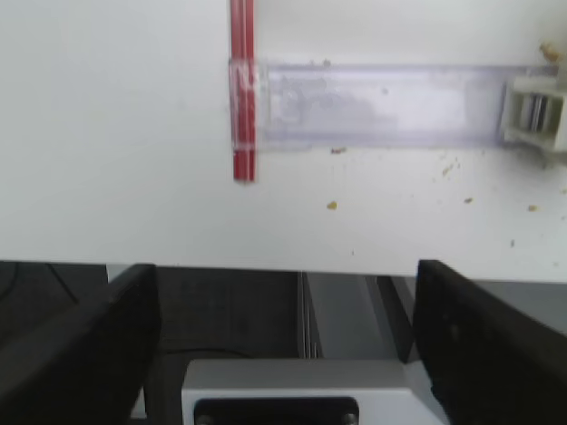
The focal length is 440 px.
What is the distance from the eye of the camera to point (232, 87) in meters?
0.200

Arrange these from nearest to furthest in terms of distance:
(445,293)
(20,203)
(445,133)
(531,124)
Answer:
(445,293), (531,124), (445,133), (20,203)

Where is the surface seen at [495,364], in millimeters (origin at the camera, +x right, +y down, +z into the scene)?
(37, 27, 80)

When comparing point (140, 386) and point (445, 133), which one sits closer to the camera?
point (140, 386)

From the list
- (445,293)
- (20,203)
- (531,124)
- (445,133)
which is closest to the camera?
(445,293)

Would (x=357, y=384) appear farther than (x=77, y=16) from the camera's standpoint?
Yes

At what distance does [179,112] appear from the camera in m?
0.206

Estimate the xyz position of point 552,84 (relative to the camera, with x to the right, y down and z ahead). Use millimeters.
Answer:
(114, -54, 188)

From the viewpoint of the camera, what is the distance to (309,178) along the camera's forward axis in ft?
0.707

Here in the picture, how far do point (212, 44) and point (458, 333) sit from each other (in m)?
0.156

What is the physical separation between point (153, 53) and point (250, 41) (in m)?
0.044

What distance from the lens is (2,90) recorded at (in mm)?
205

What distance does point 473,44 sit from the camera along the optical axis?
19.0 centimetres

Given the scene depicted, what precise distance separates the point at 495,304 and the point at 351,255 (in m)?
0.138

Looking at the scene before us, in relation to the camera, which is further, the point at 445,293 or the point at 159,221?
the point at 159,221

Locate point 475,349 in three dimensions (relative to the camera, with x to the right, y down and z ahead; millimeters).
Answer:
(37, 26, 88)

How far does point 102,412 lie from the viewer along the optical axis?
88mm

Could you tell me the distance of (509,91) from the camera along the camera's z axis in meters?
0.195

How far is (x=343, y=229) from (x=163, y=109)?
105 mm

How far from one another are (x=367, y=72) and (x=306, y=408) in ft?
0.542

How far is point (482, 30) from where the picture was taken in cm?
18.7

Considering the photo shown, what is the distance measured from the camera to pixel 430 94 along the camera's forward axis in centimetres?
19.8

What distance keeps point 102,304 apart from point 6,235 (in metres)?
0.174
